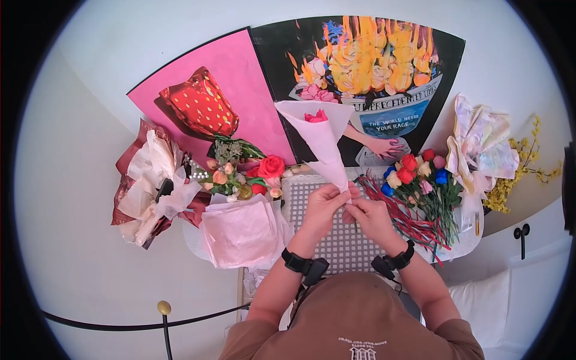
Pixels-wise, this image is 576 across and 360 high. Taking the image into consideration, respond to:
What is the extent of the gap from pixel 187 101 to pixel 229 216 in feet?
1.419

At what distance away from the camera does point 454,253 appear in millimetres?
454

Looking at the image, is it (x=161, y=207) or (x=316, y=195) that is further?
(x=161, y=207)

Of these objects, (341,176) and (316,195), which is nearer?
(341,176)

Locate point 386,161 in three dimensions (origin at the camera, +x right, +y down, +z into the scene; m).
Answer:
(0.340, -0.102, 0.626)

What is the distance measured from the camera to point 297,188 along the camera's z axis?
694 mm

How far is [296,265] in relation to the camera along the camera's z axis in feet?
1.228

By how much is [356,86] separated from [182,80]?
0.425 meters

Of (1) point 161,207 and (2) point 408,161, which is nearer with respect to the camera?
(1) point 161,207

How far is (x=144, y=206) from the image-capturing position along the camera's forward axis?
0.496 m

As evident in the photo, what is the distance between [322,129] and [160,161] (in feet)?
1.813

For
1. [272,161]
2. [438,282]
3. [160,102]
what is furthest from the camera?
[272,161]

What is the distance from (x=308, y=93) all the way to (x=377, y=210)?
302 mm

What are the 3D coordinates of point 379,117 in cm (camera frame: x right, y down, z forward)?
(23.0, -19.5, 44.0)

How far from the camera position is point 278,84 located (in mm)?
376

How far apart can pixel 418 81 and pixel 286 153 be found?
18.70 inches

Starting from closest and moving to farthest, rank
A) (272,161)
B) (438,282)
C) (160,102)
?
1. (438,282)
2. (160,102)
3. (272,161)

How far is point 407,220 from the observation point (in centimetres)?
54.4

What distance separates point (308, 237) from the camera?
380 millimetres

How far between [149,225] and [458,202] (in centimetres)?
103.5

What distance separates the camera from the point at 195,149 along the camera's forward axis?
0.642 m

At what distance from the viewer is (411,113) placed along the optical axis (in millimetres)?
399

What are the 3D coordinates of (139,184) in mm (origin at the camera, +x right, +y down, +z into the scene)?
(-542, -15, 473)
